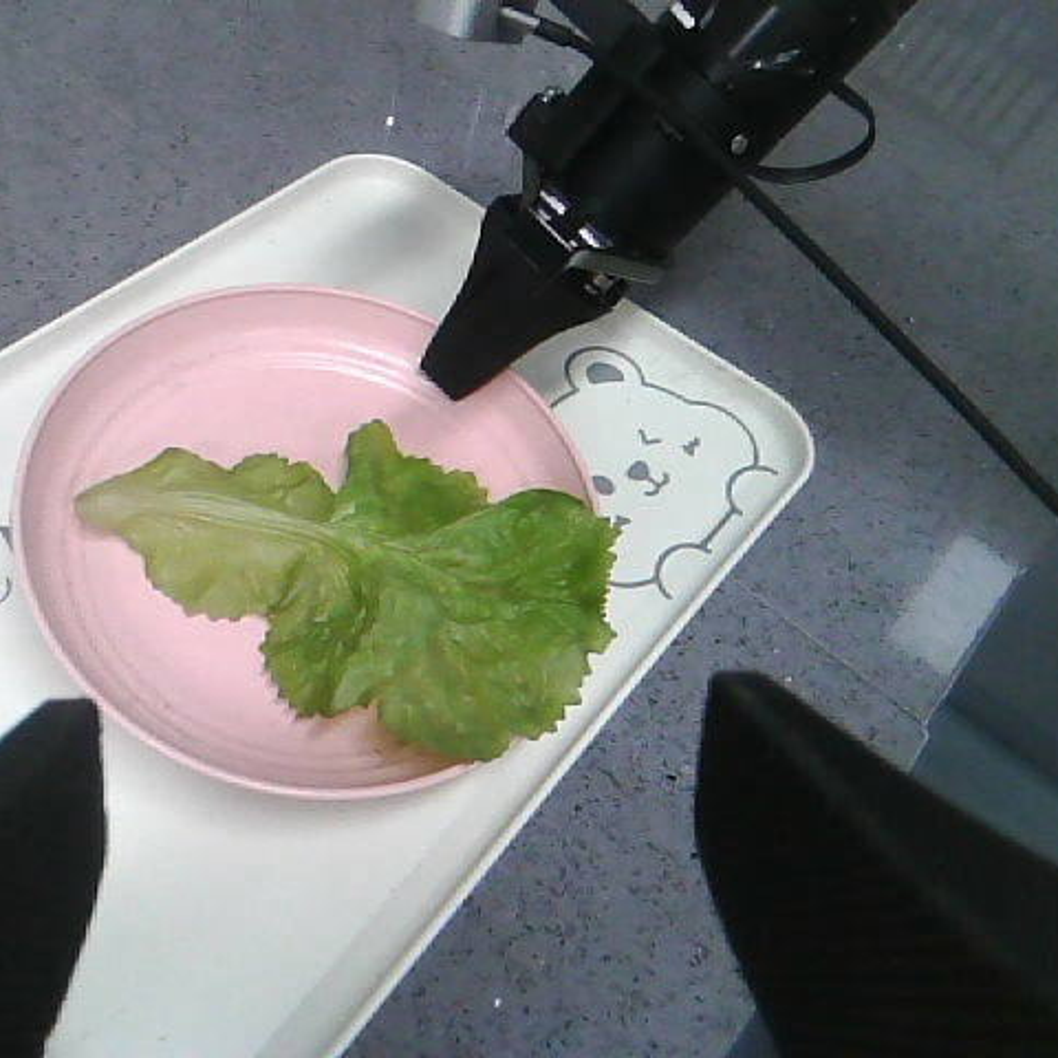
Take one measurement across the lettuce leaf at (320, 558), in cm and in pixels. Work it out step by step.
Actual size ~ 17.2 cm
Opposite edges: (113, 478), (587, 663)
Size in the image = sqrt((587 - 113)**2 + (663 - 478)**2) = 509 px
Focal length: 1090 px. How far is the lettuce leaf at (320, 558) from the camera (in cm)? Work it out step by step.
Depth = focal length * actual size / size in the image = 1090 * 17.2 / 509 = 36.8 cm
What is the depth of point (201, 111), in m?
0.567
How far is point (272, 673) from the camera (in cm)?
36.4
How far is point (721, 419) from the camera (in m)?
0.470
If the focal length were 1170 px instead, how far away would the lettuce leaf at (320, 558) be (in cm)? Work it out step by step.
Depth = focal length * actual size / size in the image = 1170 * 17.2 / 509 = 39.5 cm
